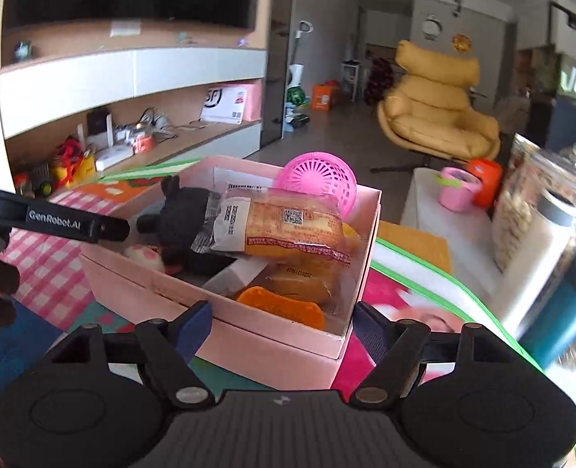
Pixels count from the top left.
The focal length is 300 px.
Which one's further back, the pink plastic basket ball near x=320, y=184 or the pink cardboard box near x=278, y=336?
The pink plastic basket ball.

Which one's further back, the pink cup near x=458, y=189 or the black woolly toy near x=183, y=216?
The pink cup.

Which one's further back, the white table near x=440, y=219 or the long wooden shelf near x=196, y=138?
The long wooden shelf.

